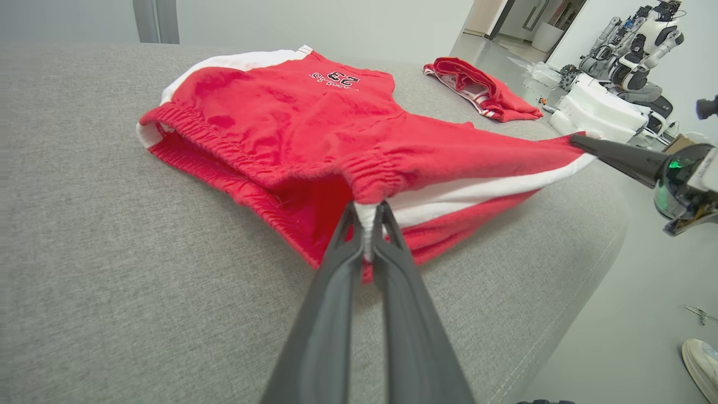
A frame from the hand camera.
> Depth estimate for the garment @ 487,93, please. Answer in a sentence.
From the viewpoint of this photo, the garment @ 487,93 is 17.4 inches away.
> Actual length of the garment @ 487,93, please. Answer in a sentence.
The physical length of the garment @ 487,93 comes to roughly 7.2 inches.
